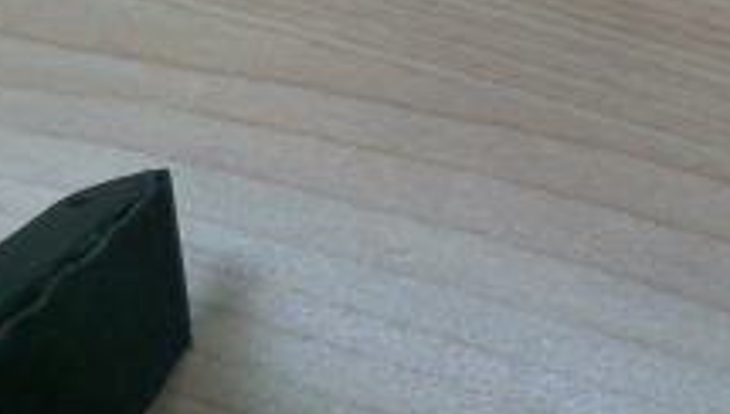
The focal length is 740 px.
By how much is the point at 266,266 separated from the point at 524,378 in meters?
0.037

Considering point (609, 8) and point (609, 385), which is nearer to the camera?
point (609, 385)

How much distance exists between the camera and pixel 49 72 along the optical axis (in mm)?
120

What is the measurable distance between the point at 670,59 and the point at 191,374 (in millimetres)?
81

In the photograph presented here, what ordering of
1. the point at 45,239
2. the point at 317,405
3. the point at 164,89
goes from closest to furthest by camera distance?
the point at 45,239, the point at 317,405, the point at 164,89

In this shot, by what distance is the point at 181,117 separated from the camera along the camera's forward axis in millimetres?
114

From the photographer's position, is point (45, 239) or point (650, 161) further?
point (650, 161)

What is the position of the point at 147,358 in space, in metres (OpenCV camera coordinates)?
(-0.022, 0.015, 0.082)

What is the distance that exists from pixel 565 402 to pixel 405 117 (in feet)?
0.150

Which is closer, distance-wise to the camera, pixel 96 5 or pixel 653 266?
pixel 653 266

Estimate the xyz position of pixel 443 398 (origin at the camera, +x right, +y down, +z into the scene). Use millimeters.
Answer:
(10, 24, 93)

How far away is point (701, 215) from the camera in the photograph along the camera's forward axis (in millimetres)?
97

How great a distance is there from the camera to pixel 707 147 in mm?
101

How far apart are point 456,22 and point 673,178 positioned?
0.041 m

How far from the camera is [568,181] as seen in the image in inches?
4.00

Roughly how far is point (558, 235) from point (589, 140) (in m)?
0.016

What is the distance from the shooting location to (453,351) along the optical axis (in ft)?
0.313

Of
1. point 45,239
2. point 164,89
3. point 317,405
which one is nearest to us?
point 45,239

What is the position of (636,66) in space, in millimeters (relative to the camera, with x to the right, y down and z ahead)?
(42, -22, 107)

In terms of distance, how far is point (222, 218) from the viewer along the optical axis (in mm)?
107

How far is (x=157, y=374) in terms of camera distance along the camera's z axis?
8.6 cm

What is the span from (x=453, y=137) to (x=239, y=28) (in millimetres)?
39

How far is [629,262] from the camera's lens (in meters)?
0.096
